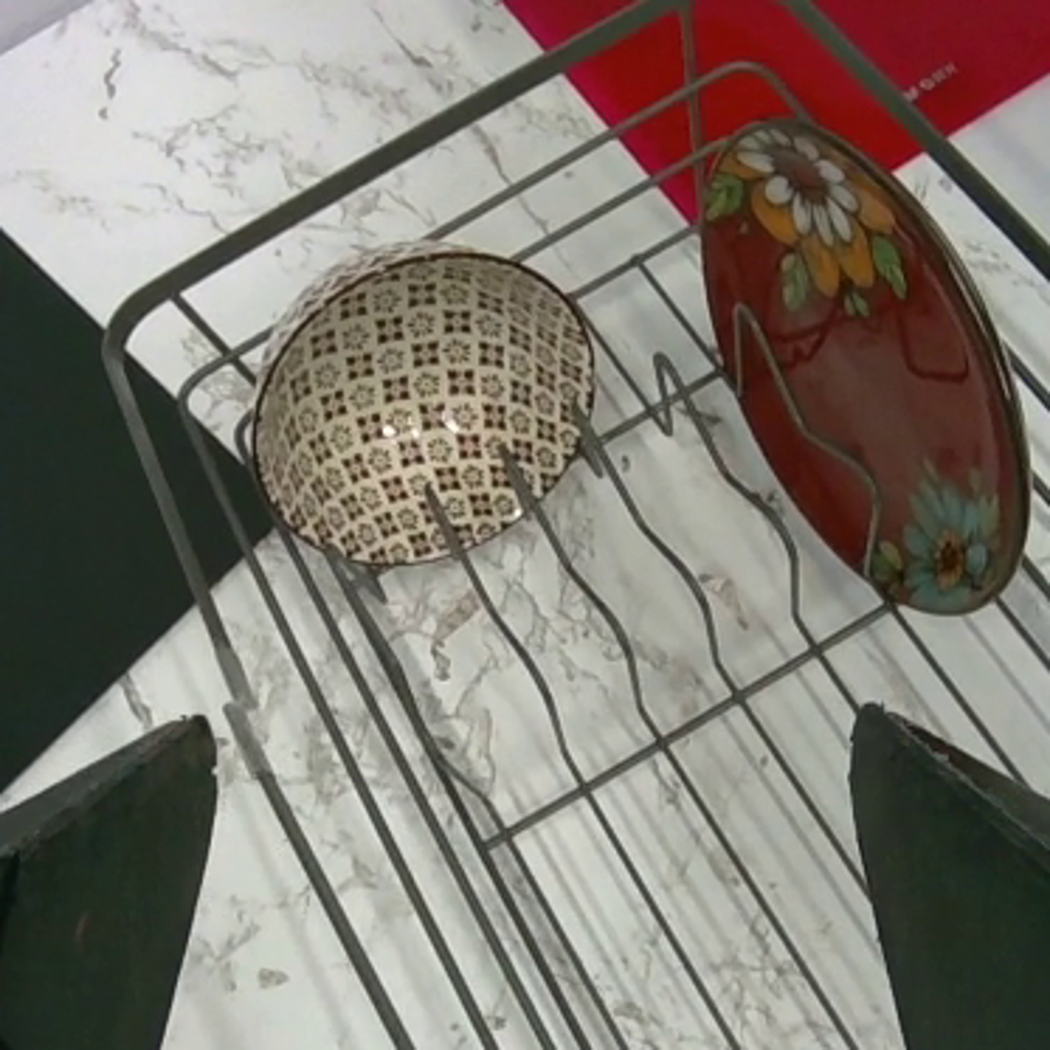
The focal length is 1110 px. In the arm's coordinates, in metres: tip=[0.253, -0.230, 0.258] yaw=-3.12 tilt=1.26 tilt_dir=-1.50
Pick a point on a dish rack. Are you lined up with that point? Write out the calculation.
Dish rack: pixel (578, 722)
Going straight down, the gripper lands at: (655, 926)
Offset right in the image ≈ -0.024 m
Offset up in the image ≈ 0.072 m
Image right, in the arm's axes = (cos(yaw), sin(yaw)) = (cos(-3.12), sin(-3.12)) = (-1.000, -0.022)
Image up, in the arm's axes = (-sin(yaw), cos(yaw)) = (0.022, -1.000)
Move = offset right × image right + offset up × image up = -0.024 × (-1.000, -0.022) + 0.072 × (0.022, -1.000) = (0.026, -0.071) m
Target = tip + move = (0.253, -0.230) + (0.026, -0.071) = (0.279, -0.301) m
Distance to move = √(0.026² + (-0.071)²) = 0.076 m
Lined up (within 0.02 m)? 0.076 ≥ 0.02, so no
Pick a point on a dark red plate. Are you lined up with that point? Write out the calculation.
Dark red plate: pixel (854, 333)
Going straight down, the gripper lands at: (655, 926)
Offset right in the image ≈ 0.071 m
Offset up in the image ≈ 0.152 m
Image right, in the arm's axes = (cos(yaw), sin(yaw)) = (cos(-3.12), sin(-3.12)) = (-1.000, -0.022)
Image up, in the arm's axes = (-sin(yaw), cos(yaw)) = (0.022, -1.000)
Move = offset right × image right + offset up × image up = 0.071 × (-1.000, -0.022) + 0.152 × (0.022, -1.000) = (-0.068, -0.154) m
Target = tip + move = (0.253, -0.230) + (-0.068, -0.154) = (0.185, -0.384) m
Distance to move = √((-0.068)² + (-0.154)²) = 0.168 m
Lined up (within 0.02 m)? 0.168 ≥ 0.02, so no
